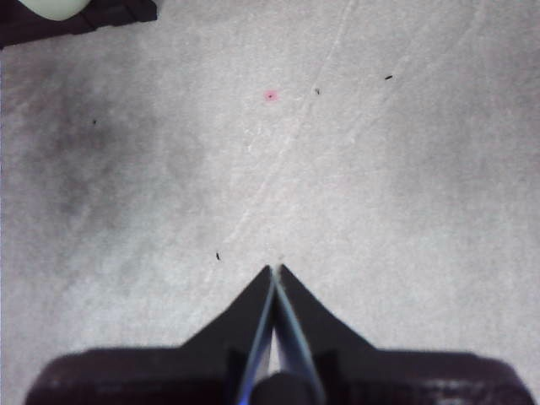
How far back from the lens is the surface at <70, 203>? No need to be exact. Write numbers in words. Thirteen inches.
Please tell me whether the surface at <476, 202> or the surface at <29, 343> is farther from the camera. The surface at <29, 343>.
What's the depth of the surface at <288, 13> in this frame? No need to be exact. Write numbers in words. Twelve inches.
Depth reading at the surface at <384, 338>? No need to be exact. Write numbers in words. Ten inches.
how far is the surface at <288, 13> from the surface at <384, 338> in real life
No need to be exact. Write numbers in words. Ten inches.
Tell me if the surface at <367, 20> is beyond 15 inches from the camera. No.
Length of the straight line joining the surface at <70, 203> and the surface at <476, 202>? No need to be exact. Write numbers in words. Thirteen inches.
